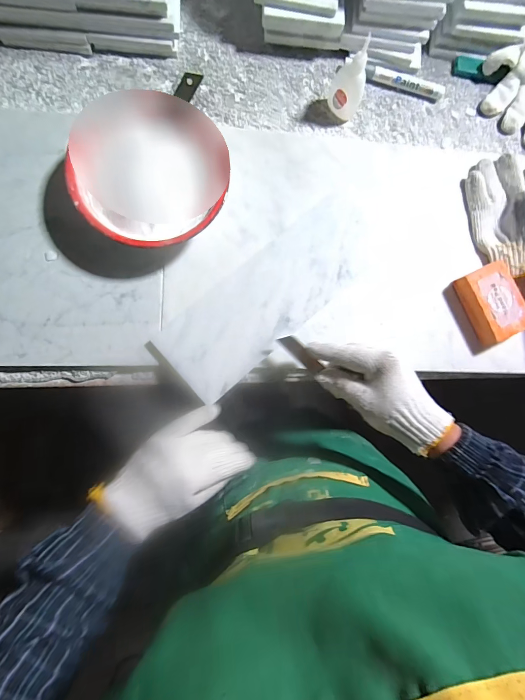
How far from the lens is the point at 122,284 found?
40.7cm

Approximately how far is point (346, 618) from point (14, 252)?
46.2cm

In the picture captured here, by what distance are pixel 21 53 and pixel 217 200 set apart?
0.31 metres

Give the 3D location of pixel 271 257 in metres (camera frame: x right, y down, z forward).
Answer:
(0.011, -0.112, 0.418)

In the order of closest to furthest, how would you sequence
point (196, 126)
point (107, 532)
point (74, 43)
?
point (107, 532), point (196, 126), point (74, 43)

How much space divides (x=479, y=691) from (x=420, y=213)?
1.539 feet

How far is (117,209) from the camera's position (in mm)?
372

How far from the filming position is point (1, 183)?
0.40 metres

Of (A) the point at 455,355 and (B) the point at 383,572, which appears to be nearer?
(B) the point at 383,572

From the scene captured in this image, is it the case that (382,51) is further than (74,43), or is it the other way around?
(382,51)

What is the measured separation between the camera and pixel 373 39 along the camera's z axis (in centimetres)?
46.2

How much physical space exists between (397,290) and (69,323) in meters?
0.40

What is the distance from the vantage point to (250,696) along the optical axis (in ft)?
0.52

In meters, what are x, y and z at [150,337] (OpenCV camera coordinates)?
(-0.131, -0.015, 0.403)

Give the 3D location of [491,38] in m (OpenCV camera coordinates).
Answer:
(0.317, -0.431, 0.480)

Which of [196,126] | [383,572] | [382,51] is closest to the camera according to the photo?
[383,572]

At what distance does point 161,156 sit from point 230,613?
415 millimetres

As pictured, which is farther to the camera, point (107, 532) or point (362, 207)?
point (362, 207)

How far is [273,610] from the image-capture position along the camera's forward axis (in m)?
0.19

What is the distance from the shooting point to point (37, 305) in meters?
0.39

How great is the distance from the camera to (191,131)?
0.38m

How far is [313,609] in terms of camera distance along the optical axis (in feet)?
0.60

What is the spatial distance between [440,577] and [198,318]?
1.051 ft
